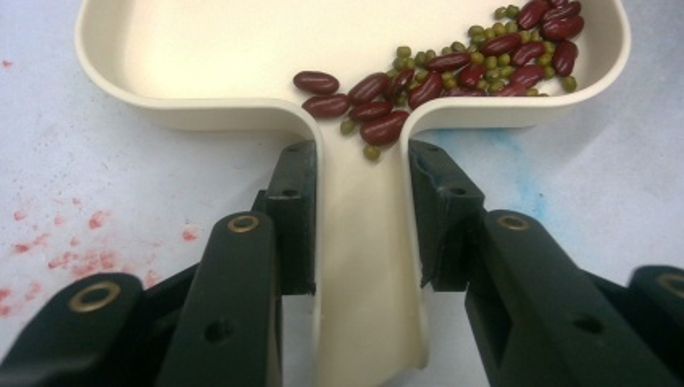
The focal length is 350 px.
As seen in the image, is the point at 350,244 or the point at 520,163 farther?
the point at 520,163

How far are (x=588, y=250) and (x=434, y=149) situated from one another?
0.07 meters

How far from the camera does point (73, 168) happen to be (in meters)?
0.12

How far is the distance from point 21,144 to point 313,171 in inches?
4.75

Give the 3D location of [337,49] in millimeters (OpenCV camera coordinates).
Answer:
(-1, -50, 121)

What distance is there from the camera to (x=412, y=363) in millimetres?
91

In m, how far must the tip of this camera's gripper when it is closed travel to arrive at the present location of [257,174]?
0.04

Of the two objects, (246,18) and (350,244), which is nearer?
(350,244)

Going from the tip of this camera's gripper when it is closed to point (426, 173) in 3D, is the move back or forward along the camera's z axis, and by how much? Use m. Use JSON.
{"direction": "back", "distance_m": 0.033}

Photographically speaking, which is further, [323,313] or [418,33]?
[418,33]

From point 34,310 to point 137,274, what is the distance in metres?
0.03

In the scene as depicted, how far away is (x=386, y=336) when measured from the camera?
0.09 m

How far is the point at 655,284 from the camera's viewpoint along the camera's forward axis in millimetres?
48

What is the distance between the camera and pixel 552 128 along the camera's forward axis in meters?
0.13

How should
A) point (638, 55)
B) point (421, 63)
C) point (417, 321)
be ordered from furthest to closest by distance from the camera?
point (638, 55) → point (421, 63) → point (417, 321)

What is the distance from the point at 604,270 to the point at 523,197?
0.03m

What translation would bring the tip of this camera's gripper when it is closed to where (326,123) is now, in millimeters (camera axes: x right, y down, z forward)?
(-9, -17, 1)

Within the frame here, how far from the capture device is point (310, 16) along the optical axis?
0.13m

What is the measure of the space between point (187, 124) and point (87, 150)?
0.05m

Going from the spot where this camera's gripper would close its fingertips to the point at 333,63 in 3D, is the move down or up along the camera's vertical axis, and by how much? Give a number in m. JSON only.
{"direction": "up", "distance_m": 0.040}

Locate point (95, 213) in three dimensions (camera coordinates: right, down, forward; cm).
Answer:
(-8.4, 0.7, 11.9)

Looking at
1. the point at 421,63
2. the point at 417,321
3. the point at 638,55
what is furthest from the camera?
the point at 638,55

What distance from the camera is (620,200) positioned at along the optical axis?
0.390 feet

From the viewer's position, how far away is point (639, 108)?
0.418 feet

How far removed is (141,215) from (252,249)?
8.7cm

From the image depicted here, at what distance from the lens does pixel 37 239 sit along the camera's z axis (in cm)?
11.7

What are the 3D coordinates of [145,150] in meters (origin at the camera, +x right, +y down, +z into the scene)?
(-0.070, -0.015, 0.125)
